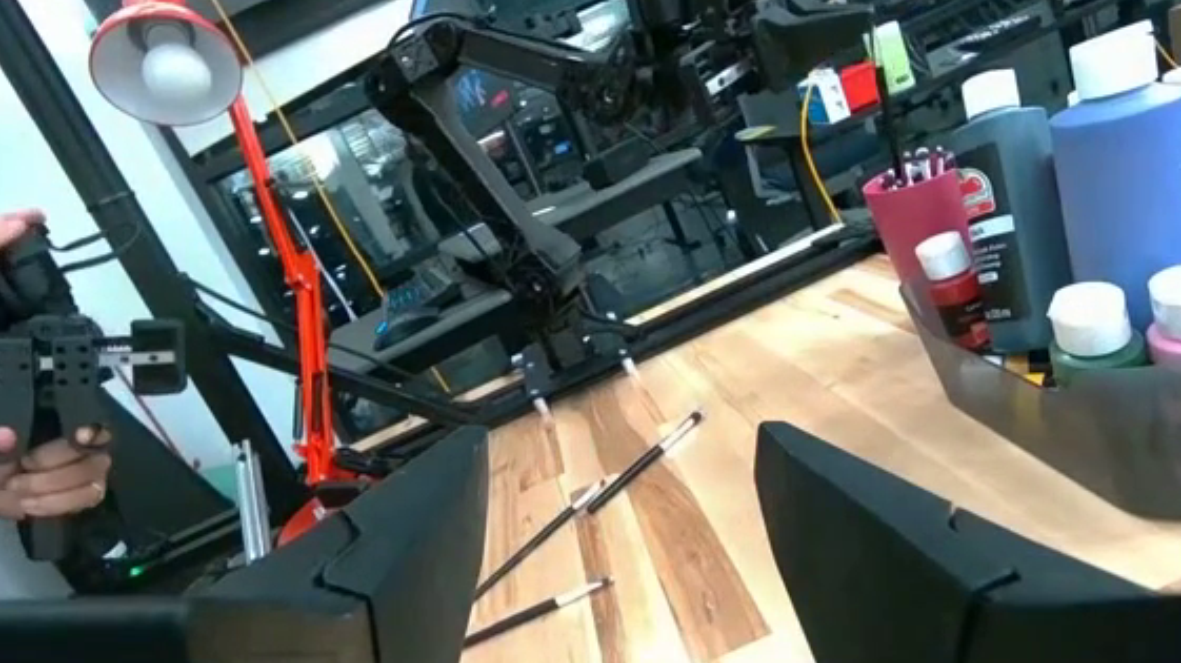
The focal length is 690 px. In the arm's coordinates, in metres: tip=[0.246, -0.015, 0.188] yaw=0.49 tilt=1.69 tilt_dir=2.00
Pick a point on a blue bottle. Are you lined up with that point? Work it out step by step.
Blue bottle: at (1125, 137)
Where the gripper would land if it went straight down: below the picture
Offset right in the picture ≈ 0.222 m
Offset up in the picture ≈ 0.190 m
Picture right, in the arm's axes = (cos(yaw), sin(yaw)) = (cos(0.49), sin(0.49)) = (0.882, 0.471)
Picture up, in the arm's axes = (-sin(yaw), cos(yaw)) = (-0.471, 0.882)
Move = offset right × picture right + offset up × picture up = 0.222 × (0.882, 0.471) + 0.190 × (-0.471, 0.882) = (0.106, 0.272) m
Target = tip + move = (0.246, -0.015) + (0.106, 0.272) = (0.352, 0.257) m
Length of the move = √(0.106² + 0.272²) = 0.292 m
Lined up (within 0.02 m)? 0.292 ≥ 0.02, so no
